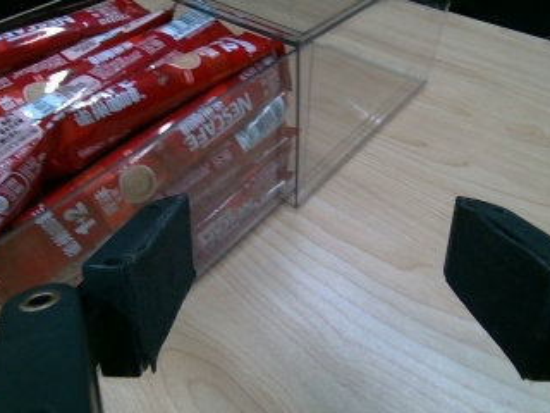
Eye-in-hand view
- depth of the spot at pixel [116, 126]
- 0.134 metres
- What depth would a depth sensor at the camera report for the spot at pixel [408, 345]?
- 0.181 metres
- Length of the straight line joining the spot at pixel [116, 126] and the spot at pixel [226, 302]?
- 0.106 metres
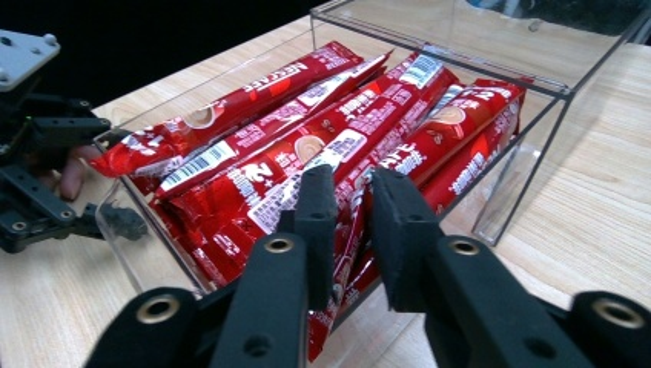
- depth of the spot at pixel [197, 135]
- 0.148 metres
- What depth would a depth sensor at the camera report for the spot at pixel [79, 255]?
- 0.231 metres
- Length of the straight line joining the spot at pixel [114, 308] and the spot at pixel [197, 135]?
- 0.132 metres
